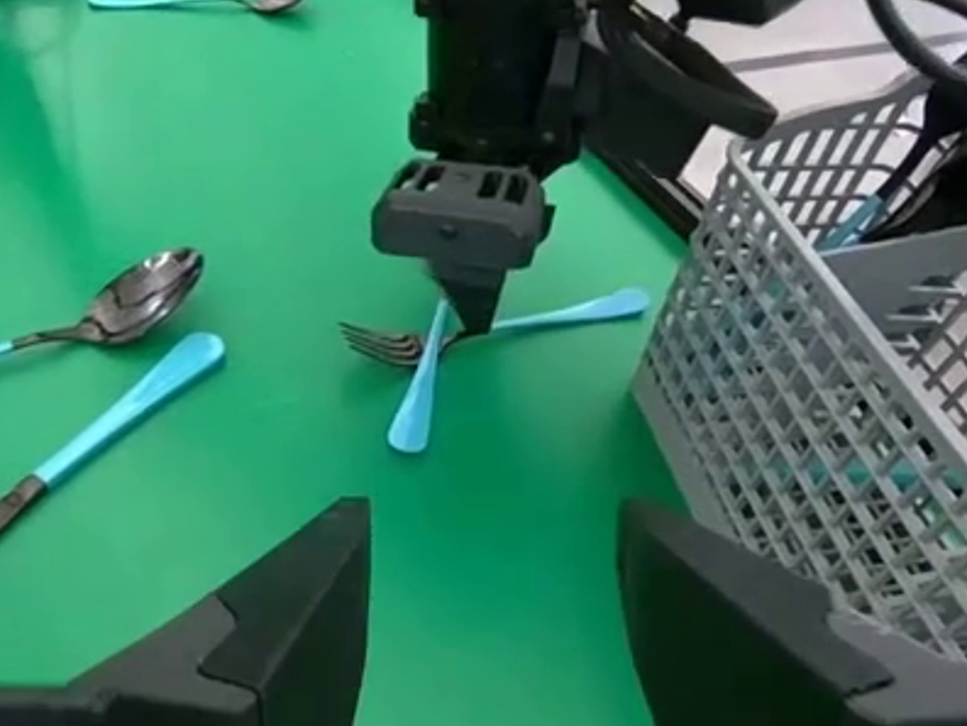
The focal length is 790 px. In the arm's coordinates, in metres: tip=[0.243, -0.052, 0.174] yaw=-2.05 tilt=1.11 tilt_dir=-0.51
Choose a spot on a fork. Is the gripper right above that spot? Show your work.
Fork: at (394, 348)
Spot straight below the gripper: below the picture
Error right in the picture ≈ -0.014 m
Error up in the picture ≈ 0.209 m
Picture right, in the arm's axes = (cos(yaw), sin(yaw)) = (cos(-2.05), sin(-2.05)) = (-0.461, -0.887)
Picture up, in the arm's axes = (-sin(yaw), cos(yaw)) = (0.887, -0.461)
Move = error right × picture right + error up × picture up = -0.014 × (-0.461, -0.887) + 0.209 × (0.887, -0.461) = (0.192, -0.084) m
Target = tip + move = (0.243, -0.052) + (0.192, -0.084) = (0.435, -0.136) m
Distance to move = √(0.192² + (-0.084)²) = 0.210 m
Lined up (within 0.02 m)? 0.210 ≥ 0.02, so no
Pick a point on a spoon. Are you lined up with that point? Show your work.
Spoon: at (150, 289)
Spot straight below the gripper: below the picture
Error right in the picture ≈ -0.127 m
Error up in the picture ≈ 0.218 m
Picture right, in the arm's axes = (cos(yaw), sin(yaw)) = (cos(-2.05), sin(-2.05)) = (-0.461, -0.887)
Picture up, in the arm's axes = (-sin(yaw), cos(yaw)) = (0.887, -0.461)
Move = error right × picture right + error up × picture up = -0.127 × (-0.461, -0.887) + 0.218 × (0.887, -0.461) = (0.252, 0.012) m
Target = tip + move = (0.243, -0.052) + (0.252, 0.012) = (0.495, -0.040) m
Distance to move = √(0.252² + 0.012²) = 0.252 m
Lined up (within 0.02 m)? 0.252 ≥ 0.02, so no
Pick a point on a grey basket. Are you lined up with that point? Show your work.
Grey basket: at (865, 370)
Spot straight below the gripper: below the picture
Error right in the picture ≈ 0.129 m
Error up in the picture ≈ 0.106 m
Picture right, in the arm's axes = (cos(yaw), sin(yaw)) = (cos(-2.05), sin(-2.05)) = (-0.461, -0.887)
Picture up, in the arm's axes = (-sin(yaw), cos(yaw)) = (0.887, -0.461)
Move = error right × picture right + error up × picture up = 0.129 × (-0.461, -0.887) + 0.106 × (0.887, -0.461) = (0.035, -0.163) m
Target = tip + move = (0.243, -0.052) + (0.035, -0.163) = (0.278, -0.215) m
Distance to move = √(0.035² + (-0.163)²) = 0.167 m
Lined up (within 0.02 m)? 0.167 ≥ 0.02, so no
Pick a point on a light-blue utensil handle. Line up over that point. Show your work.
Light-blue utensil handle: at (199, 350)
Spot straight below the gripper: below the picture
Error right in the picture ≈ -0.105 m
Error up in the picture ≈ 0.202 m
Picture right, in the arm's axes = (cos(yaw), sin(yaw)) = (cos(-2.05), sin(-2.05)) = (-0.461, -0.887)
Picture up, in the arm's axes = (-sin(yaw), cos(yaw)) = (0.887, -0.461)
Move = error right × picture right + error up × picture up = -0.105 × (-0.461, -0.887) + 0.202 × (0.887, -0.461) = (0.228, 0.000) m
Target = tip + move = (0.243, -0.052) + (0.228, 0.000) = (0.471, -0.052) m
Distance to move = √(0.228² + 0.000²) = 0.228 m
Lined up before moving (within 0.02 m)? 0.228 ≥ 0.02, so no
